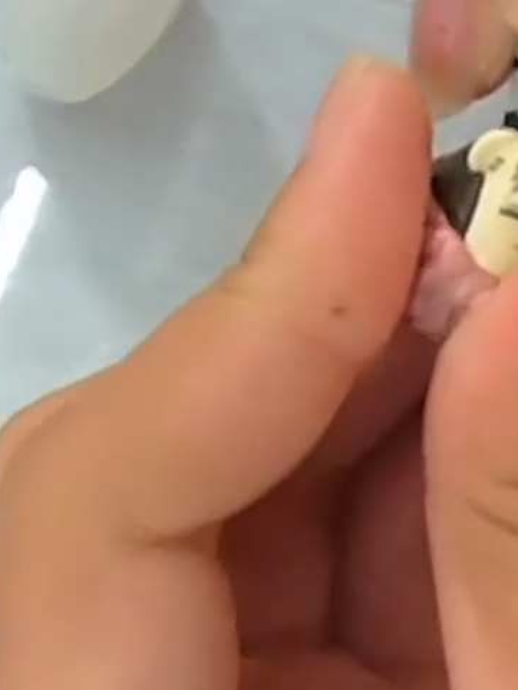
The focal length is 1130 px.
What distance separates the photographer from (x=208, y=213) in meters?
0.169

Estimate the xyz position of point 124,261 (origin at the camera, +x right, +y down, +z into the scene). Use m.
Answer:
(-0.020, -0.012, 0.165)

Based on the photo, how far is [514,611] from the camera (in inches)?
3.41

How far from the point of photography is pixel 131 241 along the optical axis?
0.166 metres

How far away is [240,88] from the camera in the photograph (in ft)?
0.574

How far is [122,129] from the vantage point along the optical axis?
0.169 metres

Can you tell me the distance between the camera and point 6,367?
159 mm

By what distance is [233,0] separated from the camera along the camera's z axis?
179mm

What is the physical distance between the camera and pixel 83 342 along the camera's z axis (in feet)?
0.532

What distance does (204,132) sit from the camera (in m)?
0.172

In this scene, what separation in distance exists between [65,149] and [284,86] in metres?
0.036

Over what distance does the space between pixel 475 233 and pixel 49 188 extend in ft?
0.296

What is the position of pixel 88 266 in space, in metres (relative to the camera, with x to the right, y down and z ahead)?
(-0.025, -0.012, 0.164)

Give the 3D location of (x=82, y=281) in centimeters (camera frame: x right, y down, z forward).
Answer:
(-2.6, -0.9, 16.3)
